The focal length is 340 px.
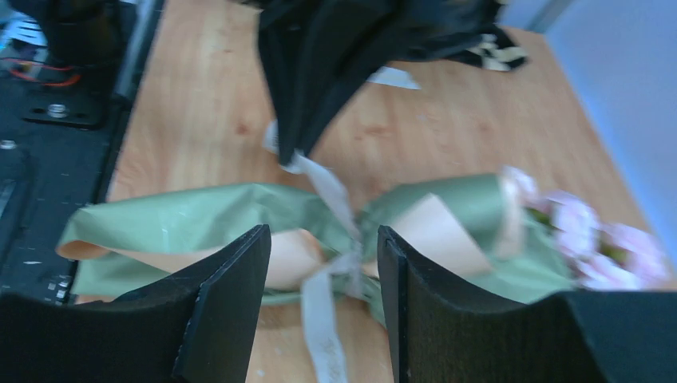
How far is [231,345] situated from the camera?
95mm

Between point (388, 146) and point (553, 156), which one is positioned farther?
point (553, 156)

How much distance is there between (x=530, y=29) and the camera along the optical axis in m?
0.75

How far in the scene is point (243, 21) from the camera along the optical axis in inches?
19.20

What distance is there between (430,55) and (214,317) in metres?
0.56

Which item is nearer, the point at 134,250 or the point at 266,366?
the point at 134,250

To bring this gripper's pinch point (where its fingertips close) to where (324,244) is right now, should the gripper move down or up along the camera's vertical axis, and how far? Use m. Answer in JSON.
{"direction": "down", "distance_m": 0.026}

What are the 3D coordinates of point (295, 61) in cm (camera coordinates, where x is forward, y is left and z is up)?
(18.4, 2.1, 6.9)

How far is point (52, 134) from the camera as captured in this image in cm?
33.0

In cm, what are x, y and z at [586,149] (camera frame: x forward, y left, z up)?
(55.5, -40.9, 6.5)

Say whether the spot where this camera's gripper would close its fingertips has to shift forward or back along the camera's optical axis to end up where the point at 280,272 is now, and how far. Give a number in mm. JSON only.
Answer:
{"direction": "forward", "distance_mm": 119}

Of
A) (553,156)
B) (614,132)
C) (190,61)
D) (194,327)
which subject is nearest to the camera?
(194,327)

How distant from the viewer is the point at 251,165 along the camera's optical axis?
1.229ft

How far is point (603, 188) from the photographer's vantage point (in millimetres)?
516

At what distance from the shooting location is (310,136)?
0.20 m

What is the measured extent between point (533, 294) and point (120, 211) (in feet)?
1.07

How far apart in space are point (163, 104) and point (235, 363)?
1.180 ft

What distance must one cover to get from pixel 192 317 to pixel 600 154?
26.78 inches

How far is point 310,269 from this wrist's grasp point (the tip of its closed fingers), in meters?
0.13

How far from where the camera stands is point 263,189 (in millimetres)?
286

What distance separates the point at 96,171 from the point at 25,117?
0.287 ft

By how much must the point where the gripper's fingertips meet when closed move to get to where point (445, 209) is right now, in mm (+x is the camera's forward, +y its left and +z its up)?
(119, -92, 4)

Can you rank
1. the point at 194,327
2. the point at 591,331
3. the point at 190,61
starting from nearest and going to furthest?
the point at 591,331 → the point at 194,327 → the point at 190,61

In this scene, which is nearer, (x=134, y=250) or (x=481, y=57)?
(x=134, y=250)

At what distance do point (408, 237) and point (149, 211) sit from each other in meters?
0.19

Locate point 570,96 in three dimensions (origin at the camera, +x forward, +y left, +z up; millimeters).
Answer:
(621, -429, 169)

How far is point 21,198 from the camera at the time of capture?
295 millimetres
